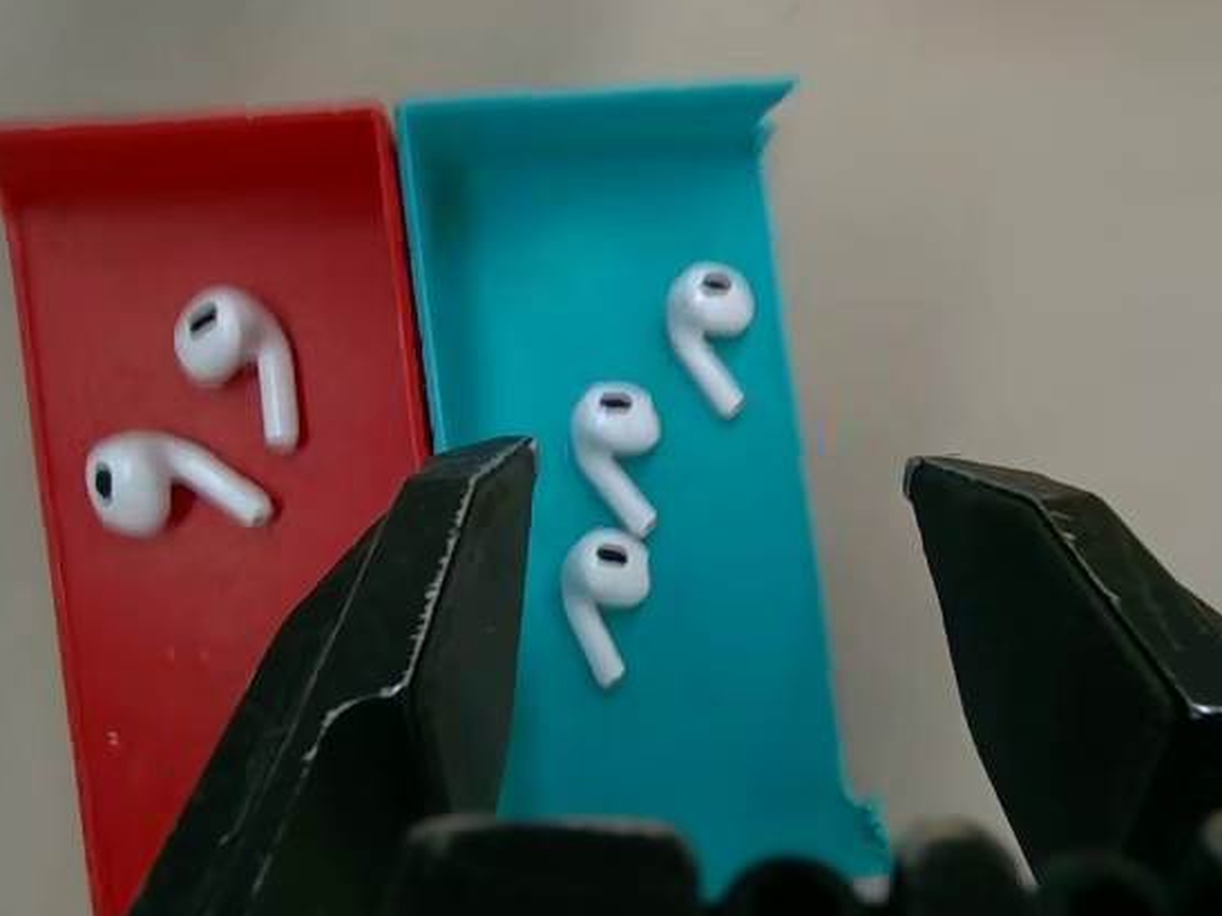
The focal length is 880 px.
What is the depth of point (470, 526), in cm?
7.4
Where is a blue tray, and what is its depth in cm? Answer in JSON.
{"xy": [557, 208], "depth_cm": 17.3}
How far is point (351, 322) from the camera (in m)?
0.167
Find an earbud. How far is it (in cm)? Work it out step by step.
Location: (224, 331)
Edges: (186, 306), (296, 402)
Size in the image = √((296 − 186)² + (402 − 306)²) = 146 px
True size ≈ 2.5 cm
Distance from the camera = focal length × true size ÷ size in the image = 880 × 2.5 ÷ 146 = 15.1 cm
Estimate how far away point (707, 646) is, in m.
0.175
